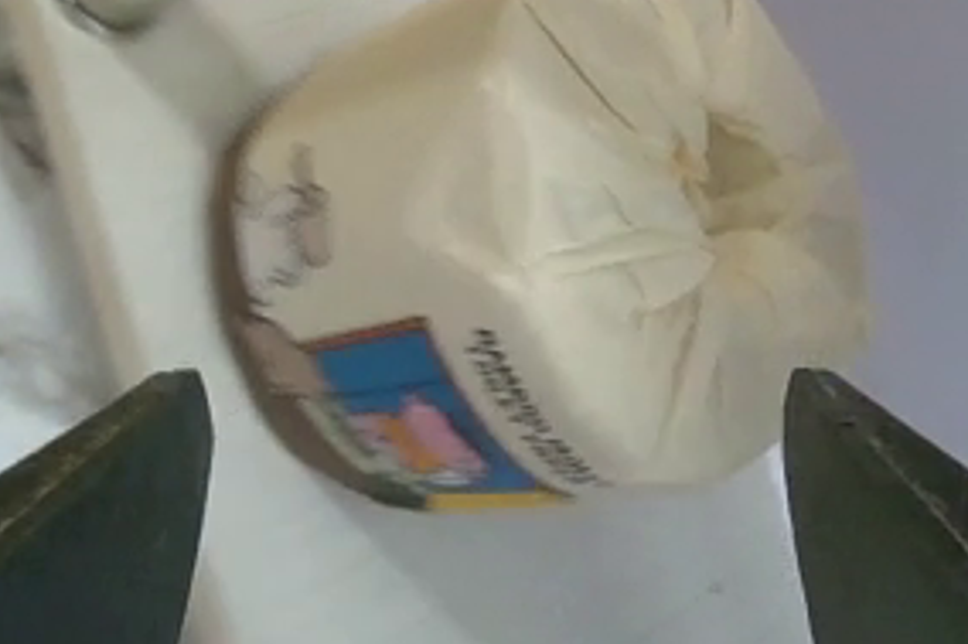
- distance camera to the cream roll: 25cm.
- the cream roll span across: 15cm.
